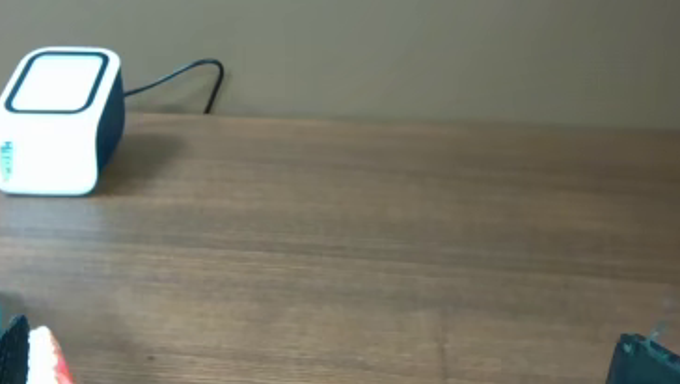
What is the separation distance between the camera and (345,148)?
1.878 feet

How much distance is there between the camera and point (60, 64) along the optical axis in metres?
0.51

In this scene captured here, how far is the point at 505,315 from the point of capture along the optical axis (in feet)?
1.25

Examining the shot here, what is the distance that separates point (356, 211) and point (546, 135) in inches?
9.77

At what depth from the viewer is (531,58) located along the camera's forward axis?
60.3 cm

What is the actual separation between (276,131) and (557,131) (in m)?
0.28

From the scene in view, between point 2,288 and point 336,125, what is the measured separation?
338 mm

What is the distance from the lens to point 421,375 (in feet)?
1.11

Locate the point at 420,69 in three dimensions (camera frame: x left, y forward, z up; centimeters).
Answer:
(-8.1, 61.0, 12.5)

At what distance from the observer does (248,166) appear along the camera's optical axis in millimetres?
533

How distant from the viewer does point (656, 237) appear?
0.46 m

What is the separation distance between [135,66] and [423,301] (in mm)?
398

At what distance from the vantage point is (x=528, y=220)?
475mm

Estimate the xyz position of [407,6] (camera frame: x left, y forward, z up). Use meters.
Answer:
(-0.065, 0.577, 0.180)

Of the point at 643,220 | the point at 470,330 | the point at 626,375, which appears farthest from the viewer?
the point at 643,220

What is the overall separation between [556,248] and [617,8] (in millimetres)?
276

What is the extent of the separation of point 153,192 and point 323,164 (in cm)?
14.8

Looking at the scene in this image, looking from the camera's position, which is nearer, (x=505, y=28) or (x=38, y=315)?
(x=38, y=315)

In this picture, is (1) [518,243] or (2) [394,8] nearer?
(1) [518,243]

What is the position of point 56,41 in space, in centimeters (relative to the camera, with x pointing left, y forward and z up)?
(29.2, 60.0, 15.4)

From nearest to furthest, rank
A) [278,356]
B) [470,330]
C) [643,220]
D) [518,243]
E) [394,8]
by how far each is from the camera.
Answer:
1. [278,356]
2. [470,330]
3. [518,243]
4. [643,220]
5. [394,8]

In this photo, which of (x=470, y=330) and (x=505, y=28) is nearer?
(x=470, y=330)

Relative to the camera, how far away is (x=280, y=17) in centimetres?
58.4
